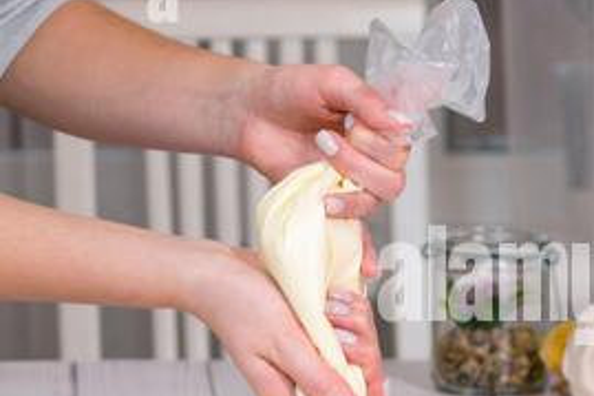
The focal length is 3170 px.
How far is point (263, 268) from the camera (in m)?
1.696
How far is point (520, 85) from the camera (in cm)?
281.0
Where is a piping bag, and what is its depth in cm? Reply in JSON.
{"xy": [341, 242], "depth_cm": 169.5}
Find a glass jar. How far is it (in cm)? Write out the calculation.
Position in the image: (489, 310)
Edge pixels: (489, 394), (491, 226)
Size in pixels = √((491 - 489)² + (394 - 226)²) = 168 px
Actual size ≈ 10.7 cm
Distance from the camera = focal length × actual size / size in pixels = 3170 × 10.7 / 168 = 201.9 cm
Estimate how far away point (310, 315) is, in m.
1.677
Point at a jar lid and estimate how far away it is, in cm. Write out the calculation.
Position in the image: (493, 244)
Edge pixels: (425, 244), (555, 246)
Size in pixels = √((555 - 425)² + (246 - 244)²) = 130 px
Actual size ≈ 8.3 cm
Distance from the camera = focal length × actual size / size in pixels = 3170 × 8.3 / 130 = 202.4 cm
